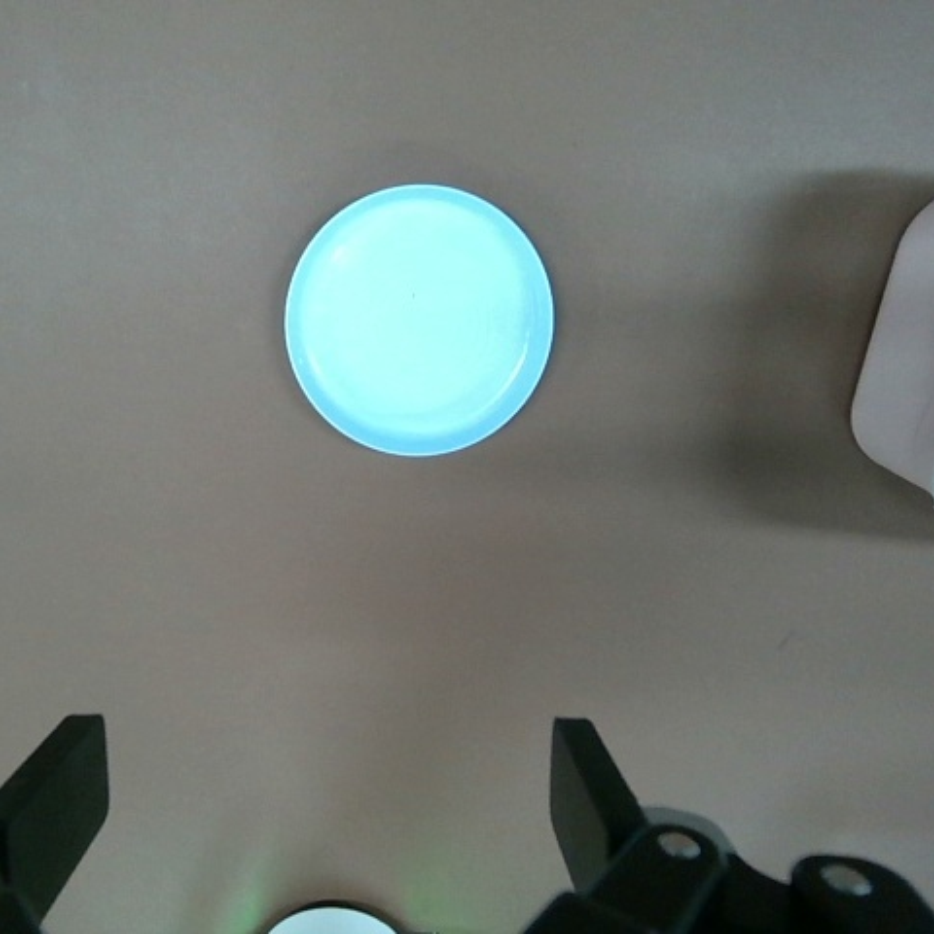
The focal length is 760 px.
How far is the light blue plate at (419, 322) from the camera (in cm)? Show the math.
Real span ≈ 18.5 cm
Opposite edges: (420, 185), (420, 454)
Apparent span = 454 − 185 = 269 px
Distance = focal length × real span ÷ apparent span = 760 × 18.5 ÷ 269 = 52.3 cm
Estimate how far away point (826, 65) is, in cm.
48.6
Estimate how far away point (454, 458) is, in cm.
57.0
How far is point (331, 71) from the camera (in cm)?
49.4
